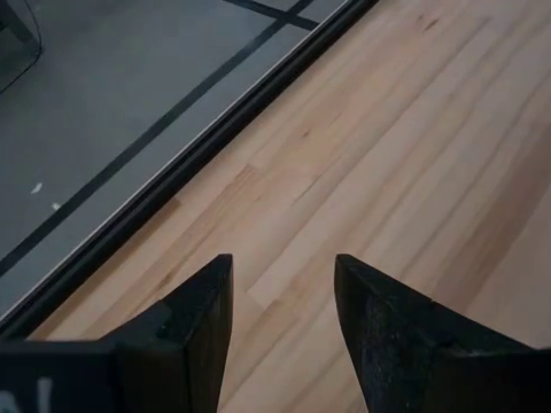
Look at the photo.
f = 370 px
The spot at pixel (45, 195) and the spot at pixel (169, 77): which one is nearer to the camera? spot at pixel (45, 195)
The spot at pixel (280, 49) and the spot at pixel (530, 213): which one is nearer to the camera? spot at pixel (530, 213)
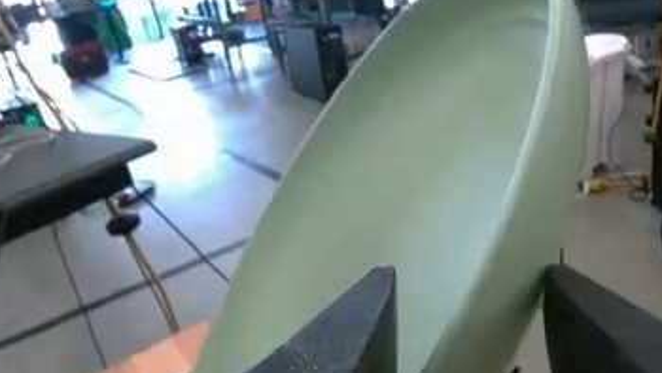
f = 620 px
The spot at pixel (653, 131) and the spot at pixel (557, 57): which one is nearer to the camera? spot at pixel (557, 57)
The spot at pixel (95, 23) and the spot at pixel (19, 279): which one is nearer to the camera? spot at pixel (19, 279)
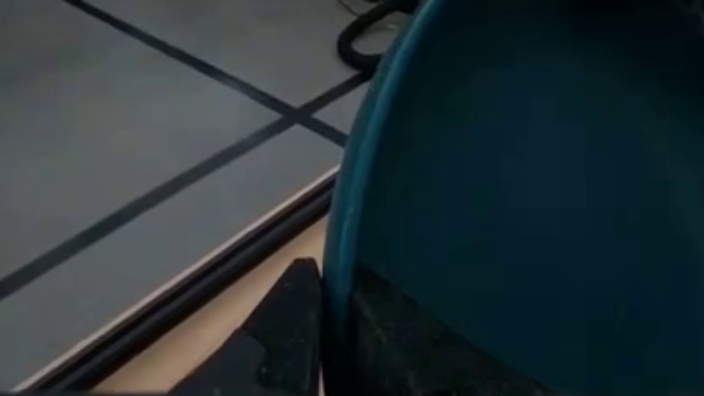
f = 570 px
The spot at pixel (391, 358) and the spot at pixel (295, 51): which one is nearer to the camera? spot at pixel (391, 358)
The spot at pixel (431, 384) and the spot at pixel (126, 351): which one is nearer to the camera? spot at pixel (431, 384)
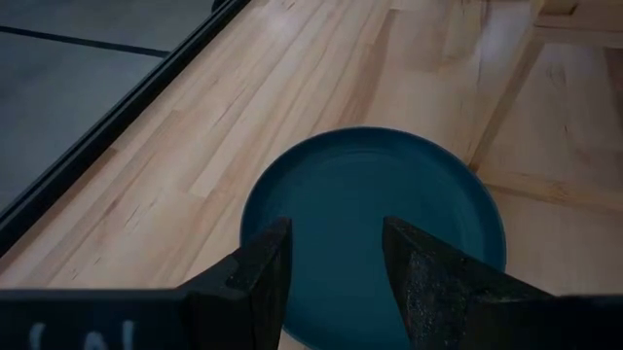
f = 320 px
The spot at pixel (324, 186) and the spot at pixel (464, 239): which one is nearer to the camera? spot at pixel (464, 239)
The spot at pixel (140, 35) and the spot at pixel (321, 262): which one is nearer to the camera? spot at pixel (321, 262)
